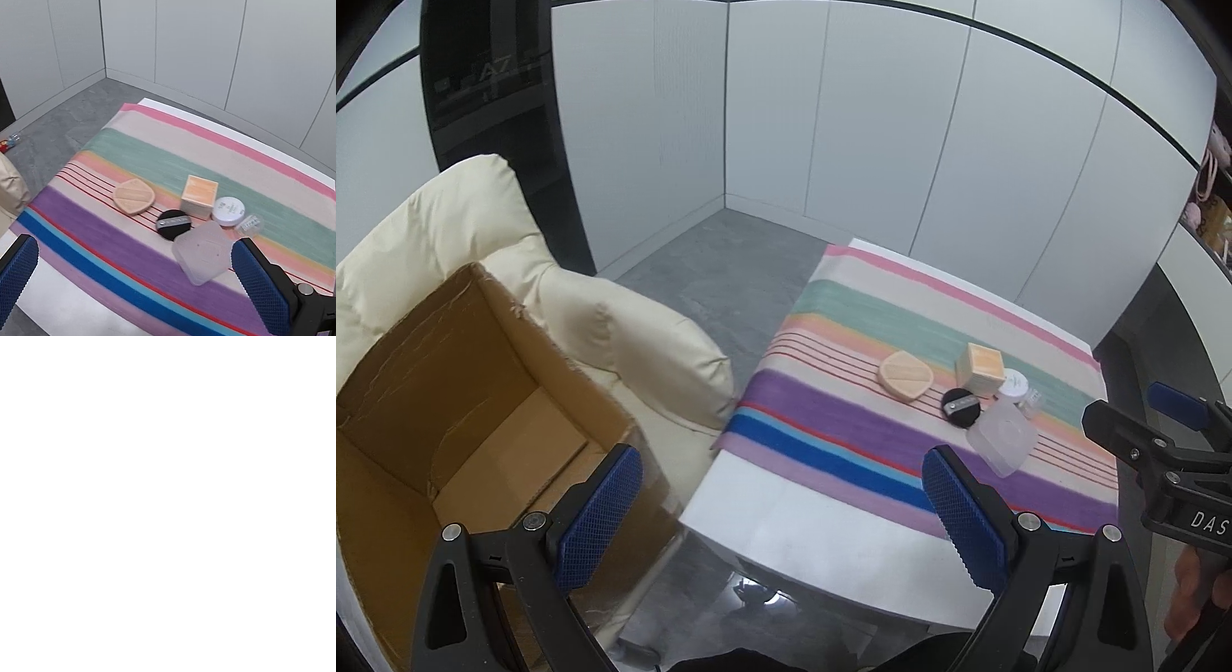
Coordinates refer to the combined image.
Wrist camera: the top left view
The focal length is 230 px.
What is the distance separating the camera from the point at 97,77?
4.982 ft

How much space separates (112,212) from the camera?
1.222 ft

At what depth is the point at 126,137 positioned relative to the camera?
49.1cm

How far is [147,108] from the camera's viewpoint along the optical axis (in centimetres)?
57.1

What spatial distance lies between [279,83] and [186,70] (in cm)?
52.0

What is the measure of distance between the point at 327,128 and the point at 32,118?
63.78 inches

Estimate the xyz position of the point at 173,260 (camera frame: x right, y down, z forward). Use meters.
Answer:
(0.012, 0.138, 0.329)

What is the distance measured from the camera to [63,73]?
124.0 cm

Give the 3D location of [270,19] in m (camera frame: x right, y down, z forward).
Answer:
(0.472, -0.636, 0.789)

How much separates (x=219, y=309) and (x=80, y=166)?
355mm

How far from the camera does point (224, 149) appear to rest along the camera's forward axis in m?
0.498

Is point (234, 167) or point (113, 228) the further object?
point (234, 167)

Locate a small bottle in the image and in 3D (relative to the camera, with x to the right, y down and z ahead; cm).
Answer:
[10,141], at (-83.5, -14.8, 103.4)

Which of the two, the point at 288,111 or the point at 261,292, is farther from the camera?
the point at 288,111

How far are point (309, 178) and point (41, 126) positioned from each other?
1303 millimetres

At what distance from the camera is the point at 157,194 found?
1.329ft

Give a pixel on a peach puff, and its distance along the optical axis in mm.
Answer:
[134,196], 378 mm

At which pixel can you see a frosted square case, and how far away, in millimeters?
(202, 256), 314 millimeters

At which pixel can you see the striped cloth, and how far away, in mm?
(117, 246), 333 mm

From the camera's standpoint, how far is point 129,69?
1.428m

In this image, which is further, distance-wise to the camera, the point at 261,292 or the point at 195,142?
the point at 195,142

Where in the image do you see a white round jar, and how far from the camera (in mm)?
(228,212), 366 mm

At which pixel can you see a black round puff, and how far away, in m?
(173, 224), 0.354 m
